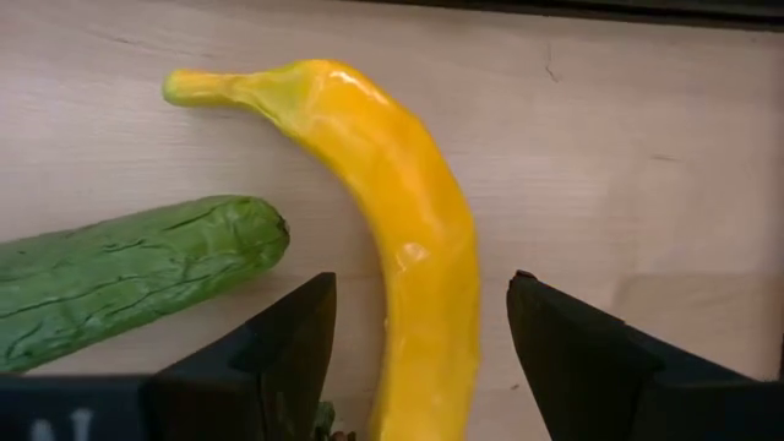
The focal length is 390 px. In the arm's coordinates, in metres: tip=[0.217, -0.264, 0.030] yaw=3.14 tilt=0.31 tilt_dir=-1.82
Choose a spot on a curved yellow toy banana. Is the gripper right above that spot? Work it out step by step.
Curved yellow toy banana: at (398, 233)
Spot straight below the gripper: (428, 285)
Error right in the picture: about -0.008 m
Error up in the picture: about 0.015 m
Picture right, in the arm's axes = (cos(yaw), sin(yaw)) = (cos(3.14), sin(3.14)) = (-1.000, 0.002)
Picture up, in the arm's axes = (-sin(yaw), cos(yaw)) = (-0.002, -1.000)
Move = error right * picture right + error up * picture up = -0.008 * (-1.000, 0.002) + 0.015 * (-0.002, -1.000) = (0.008, -0.015) m
Goal = tip + move = (0.217, -0.264) + (0.008, -0.015) = (0.225, -0.279) m
Length of the move = sqrt(0.008^2 + (-0.015)^2) = 0.017 m
Lined up (within 0.02 m)? 0.017 < 0.02, so yes
